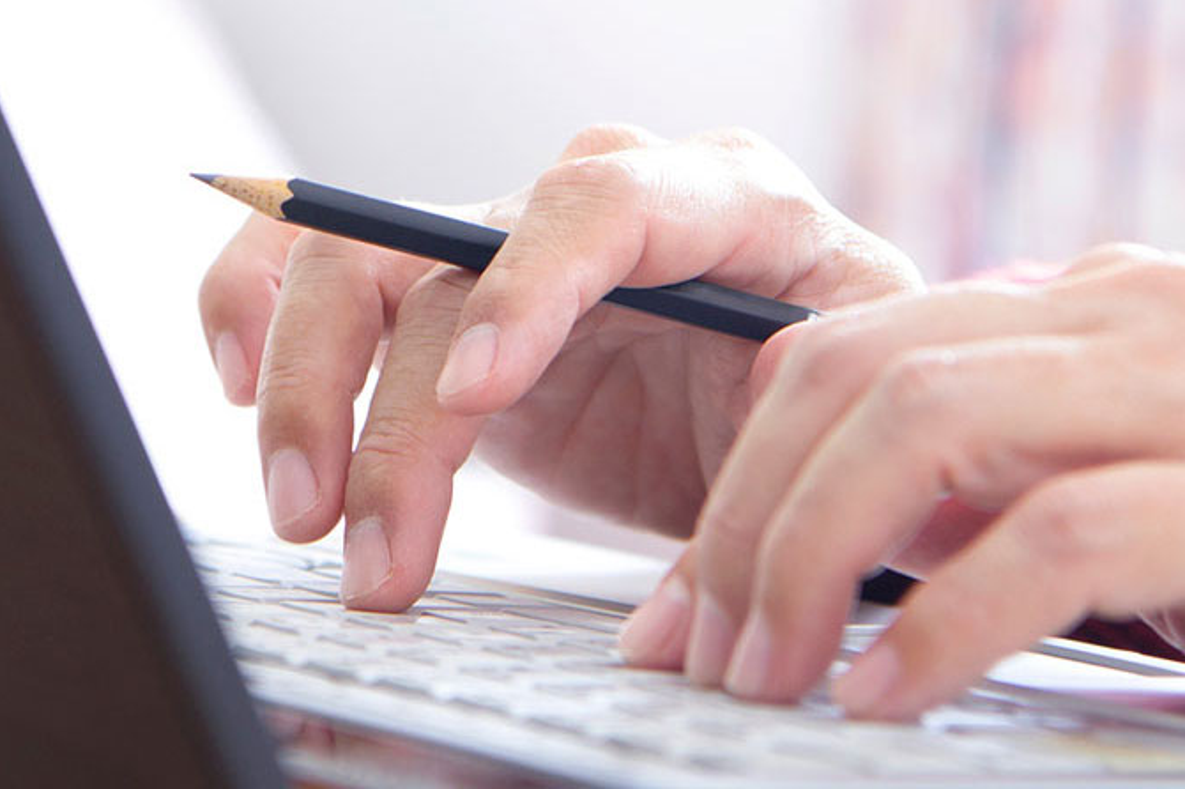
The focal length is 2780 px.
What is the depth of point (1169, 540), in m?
0.347
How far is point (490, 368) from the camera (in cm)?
47.3
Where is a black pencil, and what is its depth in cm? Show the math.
Position in the image: (487, 245)
Edges: (193, 176), (803, 317)
Size in the image = √((803 - 193)² + (317 - 176)²) = 626 px
Real size ≈ 10.8 cm
Distance from the camera = focal length · real size / size in the image = 2780 · 10.8 / 626 = 48.0 cm
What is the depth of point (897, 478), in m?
0.357
